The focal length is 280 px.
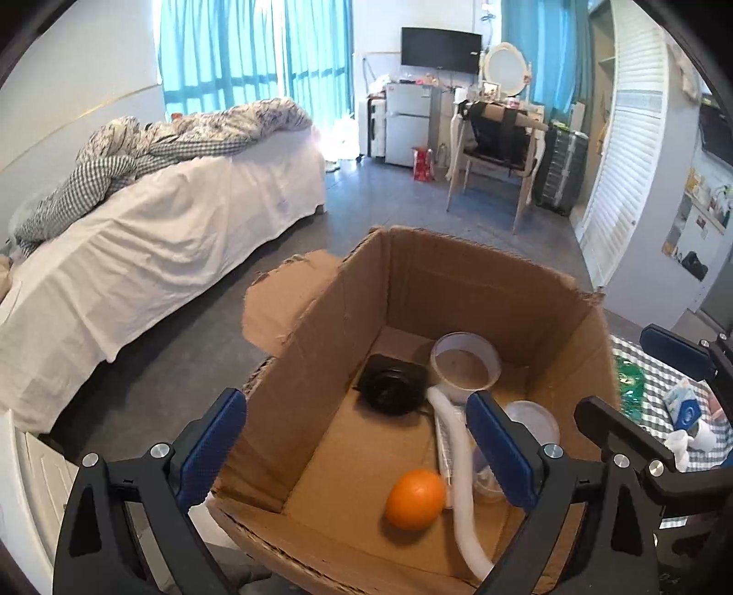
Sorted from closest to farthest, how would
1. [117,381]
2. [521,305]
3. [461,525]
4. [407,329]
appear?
1. [461,525]
2. [521,305]
3. [407,329]
4. [117,381]

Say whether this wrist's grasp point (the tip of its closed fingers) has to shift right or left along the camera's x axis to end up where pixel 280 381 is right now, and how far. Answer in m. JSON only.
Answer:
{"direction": "left", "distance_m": 0.049}

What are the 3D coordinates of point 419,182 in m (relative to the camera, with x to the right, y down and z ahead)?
(0.508, -1.035, 2.035)

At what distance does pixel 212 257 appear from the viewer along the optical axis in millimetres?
988

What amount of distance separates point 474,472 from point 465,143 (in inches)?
71.85

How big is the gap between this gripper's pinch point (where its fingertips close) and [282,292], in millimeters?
92

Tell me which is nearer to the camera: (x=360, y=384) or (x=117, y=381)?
(x=360, y=384)

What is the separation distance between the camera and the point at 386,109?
6.499ft

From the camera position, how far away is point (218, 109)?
6.749 ft

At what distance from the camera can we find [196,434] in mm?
74

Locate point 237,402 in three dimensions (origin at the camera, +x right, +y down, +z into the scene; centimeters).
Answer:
(-4.5, 3.4, 9.7)

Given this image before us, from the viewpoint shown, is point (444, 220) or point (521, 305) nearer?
point (521, 305)

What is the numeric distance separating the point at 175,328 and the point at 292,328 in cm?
109.5

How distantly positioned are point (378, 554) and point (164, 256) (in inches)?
38.43

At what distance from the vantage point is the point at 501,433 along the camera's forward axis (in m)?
0.08

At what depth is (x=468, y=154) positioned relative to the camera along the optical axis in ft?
4.44

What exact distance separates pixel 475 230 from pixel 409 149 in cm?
116.9

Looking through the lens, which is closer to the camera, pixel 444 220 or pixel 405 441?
pixel 405 441

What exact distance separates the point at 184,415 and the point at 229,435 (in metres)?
0.88

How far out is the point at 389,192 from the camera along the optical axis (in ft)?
6.20

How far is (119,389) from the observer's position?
2.560 ft

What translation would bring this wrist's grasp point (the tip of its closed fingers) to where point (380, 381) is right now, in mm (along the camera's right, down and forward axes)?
(24, 32, 137)

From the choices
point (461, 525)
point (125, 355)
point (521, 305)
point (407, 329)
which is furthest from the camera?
point (125, 355)

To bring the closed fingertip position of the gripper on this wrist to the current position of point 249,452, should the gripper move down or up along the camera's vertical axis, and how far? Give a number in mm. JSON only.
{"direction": "down", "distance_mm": 52}

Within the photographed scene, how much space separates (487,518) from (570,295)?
23.3 cm

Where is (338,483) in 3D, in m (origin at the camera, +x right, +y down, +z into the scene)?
(-0.016, 0.164, 0.236)

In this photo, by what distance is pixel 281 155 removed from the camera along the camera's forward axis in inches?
44.23
